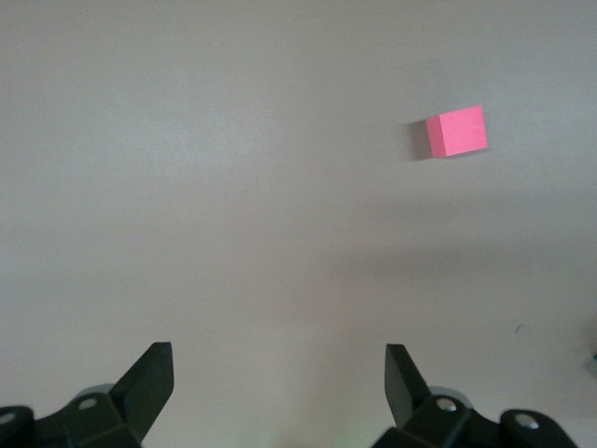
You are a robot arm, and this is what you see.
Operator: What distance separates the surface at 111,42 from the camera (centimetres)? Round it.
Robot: Relative to the camera, the surface at 111,42 sits at a depth of 56 centimetres.
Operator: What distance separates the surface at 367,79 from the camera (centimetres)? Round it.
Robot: Relative to the camera, the surface at 367,79 sits at a depth of 55 centimetres.
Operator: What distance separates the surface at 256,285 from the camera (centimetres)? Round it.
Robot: Relative to the camera, the surface at 256,285 sits at a depth of 62 centimetres.
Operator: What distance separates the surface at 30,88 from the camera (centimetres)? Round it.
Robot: Relative to the camera, the surface at 30,88 sits at a depth of 57 centimetres.
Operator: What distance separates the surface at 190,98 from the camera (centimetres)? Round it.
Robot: Relative to the camera, the surface at 190,98 sits at a depth of 57 centimetres.
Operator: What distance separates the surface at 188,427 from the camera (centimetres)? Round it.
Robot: Relative to the camera, the surface at 188,427 sits at a depth of 67 centimetres.
